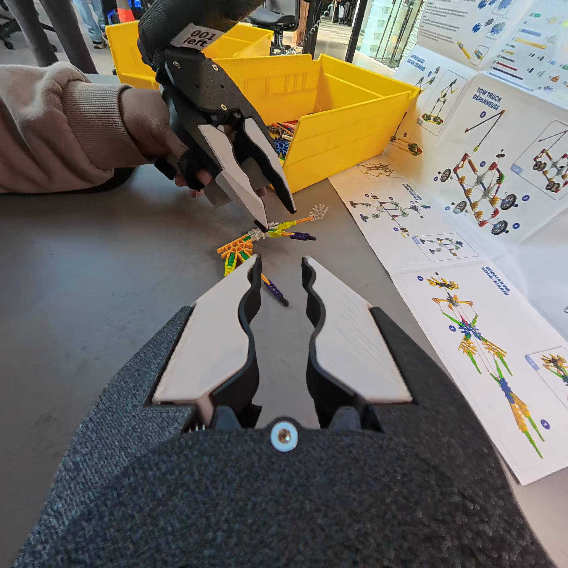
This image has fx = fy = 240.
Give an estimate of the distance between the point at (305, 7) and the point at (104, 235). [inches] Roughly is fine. 188 inches
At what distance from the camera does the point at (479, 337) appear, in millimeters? 230 millimeters
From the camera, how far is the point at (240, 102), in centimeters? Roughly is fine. 23 centimeters
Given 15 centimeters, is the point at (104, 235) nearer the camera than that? no
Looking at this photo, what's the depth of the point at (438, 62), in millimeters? 352 millimeters
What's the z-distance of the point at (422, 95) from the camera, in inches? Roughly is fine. 15 inches
